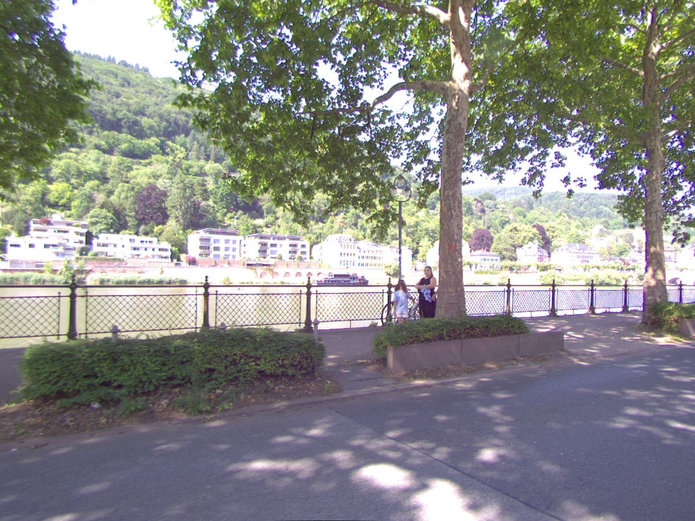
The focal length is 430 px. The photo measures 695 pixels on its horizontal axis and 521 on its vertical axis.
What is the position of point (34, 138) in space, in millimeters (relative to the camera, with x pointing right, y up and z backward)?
(-7231, 2709, -9569)

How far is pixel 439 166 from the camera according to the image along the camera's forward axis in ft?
28.6

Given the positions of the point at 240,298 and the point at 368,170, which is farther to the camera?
the point at 368,170

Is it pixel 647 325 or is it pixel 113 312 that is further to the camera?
pixel 647 325

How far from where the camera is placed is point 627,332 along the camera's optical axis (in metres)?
11.6

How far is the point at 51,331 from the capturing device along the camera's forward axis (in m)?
7.55

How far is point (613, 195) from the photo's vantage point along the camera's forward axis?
23865 millimetres

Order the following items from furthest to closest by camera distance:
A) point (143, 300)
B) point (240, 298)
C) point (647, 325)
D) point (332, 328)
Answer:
point (647, 325) > point (332, 328) > point (240, 298) > point (143, 300)

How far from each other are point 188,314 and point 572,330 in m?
9.92

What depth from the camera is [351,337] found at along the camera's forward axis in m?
9.61

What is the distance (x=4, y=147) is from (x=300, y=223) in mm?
8907

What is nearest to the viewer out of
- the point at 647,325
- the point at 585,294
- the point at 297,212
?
the point at 647,325

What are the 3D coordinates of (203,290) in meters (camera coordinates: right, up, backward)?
(-3.12, -0.62, -9.15)

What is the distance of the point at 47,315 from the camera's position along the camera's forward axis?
763 centimetres

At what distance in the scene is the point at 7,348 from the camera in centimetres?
737

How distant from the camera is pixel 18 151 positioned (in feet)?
31.7

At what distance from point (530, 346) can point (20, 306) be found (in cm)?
957

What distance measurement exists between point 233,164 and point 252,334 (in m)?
7.34

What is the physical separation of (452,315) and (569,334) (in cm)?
481

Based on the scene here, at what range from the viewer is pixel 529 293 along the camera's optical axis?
50.1 ft

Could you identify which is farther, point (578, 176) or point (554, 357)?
point (578, 176)

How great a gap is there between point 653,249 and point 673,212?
11331 millimetres

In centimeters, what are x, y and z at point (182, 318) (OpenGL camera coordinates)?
(-346, -117, -879)
